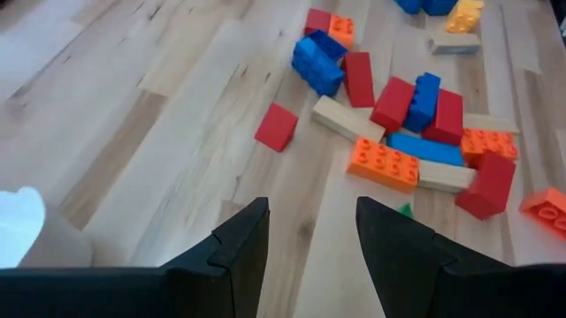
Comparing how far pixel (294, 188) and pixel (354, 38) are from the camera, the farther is pixel (354, 38).
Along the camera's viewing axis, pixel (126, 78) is 30 centimetres out.
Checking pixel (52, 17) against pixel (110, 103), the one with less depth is pixel (110, 103).
